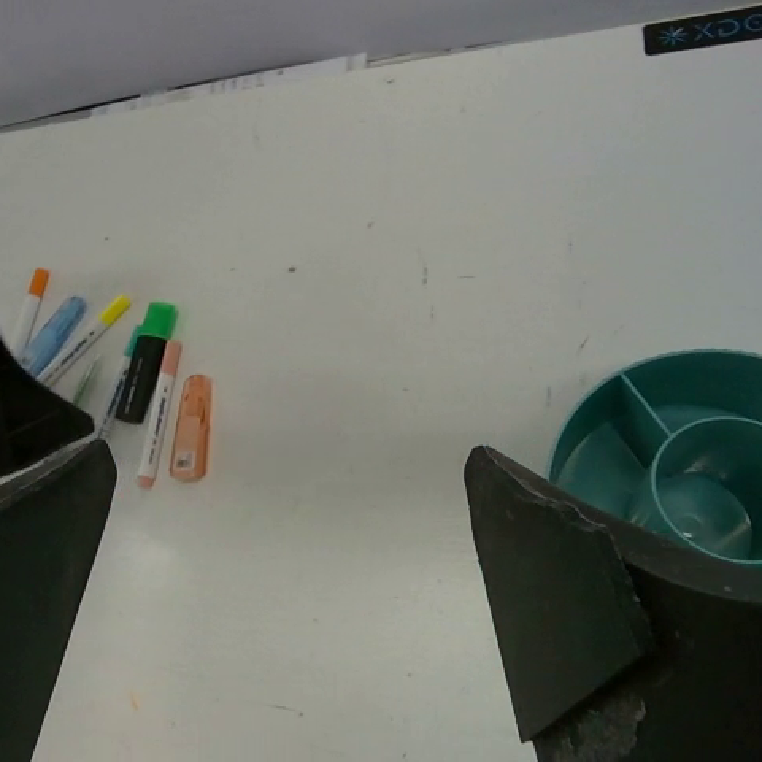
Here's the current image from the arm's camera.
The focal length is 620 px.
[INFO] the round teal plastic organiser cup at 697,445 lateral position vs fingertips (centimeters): right by 18.8
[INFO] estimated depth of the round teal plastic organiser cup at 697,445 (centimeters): 29.4
